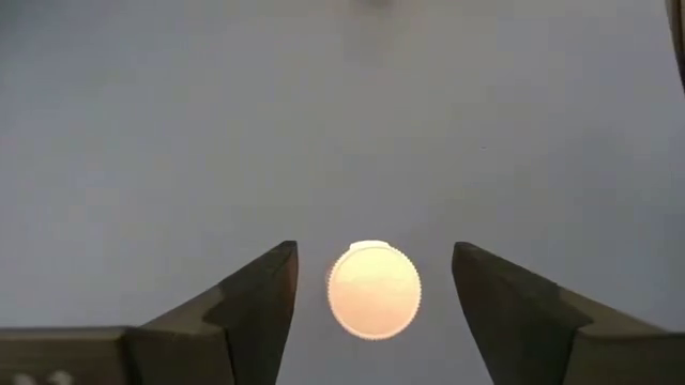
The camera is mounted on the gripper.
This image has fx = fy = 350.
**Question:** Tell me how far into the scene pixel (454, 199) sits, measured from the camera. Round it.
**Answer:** 17 cm

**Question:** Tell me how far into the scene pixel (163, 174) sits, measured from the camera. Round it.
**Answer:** 16 cm

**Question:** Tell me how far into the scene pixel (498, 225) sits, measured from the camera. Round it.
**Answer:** 17 cm

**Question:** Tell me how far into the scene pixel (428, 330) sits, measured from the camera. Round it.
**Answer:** 16 cm

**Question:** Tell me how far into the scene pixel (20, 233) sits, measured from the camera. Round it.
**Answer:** 15 cm

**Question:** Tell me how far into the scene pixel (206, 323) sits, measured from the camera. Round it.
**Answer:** 6 cm

